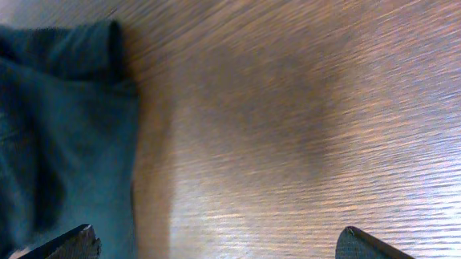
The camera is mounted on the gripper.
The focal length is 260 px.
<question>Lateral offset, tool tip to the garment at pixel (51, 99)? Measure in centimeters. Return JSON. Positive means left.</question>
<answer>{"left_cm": 11.0}</answer>
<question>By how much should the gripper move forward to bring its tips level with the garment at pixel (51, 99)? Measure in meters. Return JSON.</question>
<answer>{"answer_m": 0.096}</answer>
